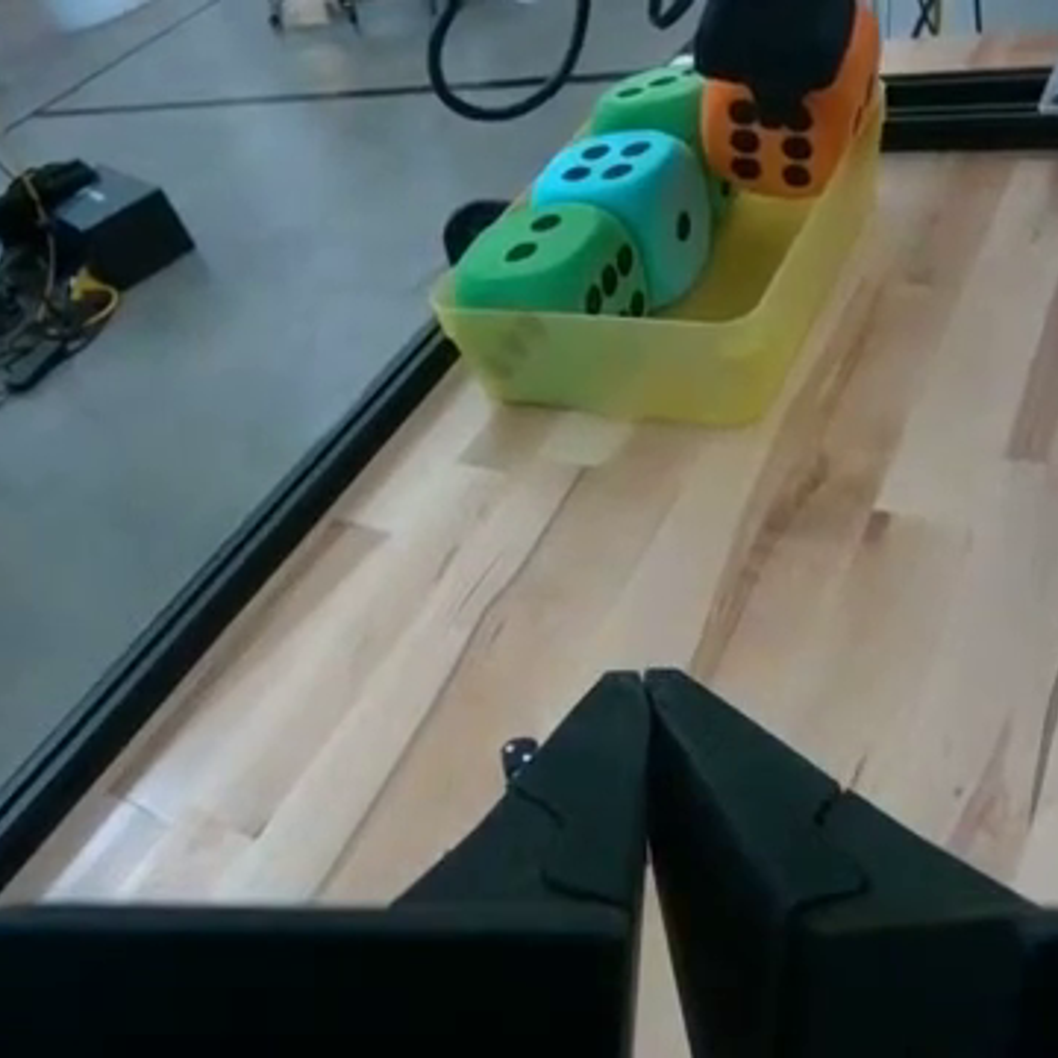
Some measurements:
Input: Is the green die @ (553, 263) too wide for a parallel gripper with a 2 inches stroke? Return a boolean.
Output: True
Input: If the robot picked up the teal die @ (624, 174) and carried it over to the yellow tray @ (689, 365), would it move up or down in the image?
Output: down
Input: Could you work out how the green die @ (553, 263) must move to reach the yellow tray @ (689, 365), in terms of the camera's left/right, up/down and forward/back? Report lengths in inches. Positive means left and down and forward.
Output: -2.6, 2.1, -0.4
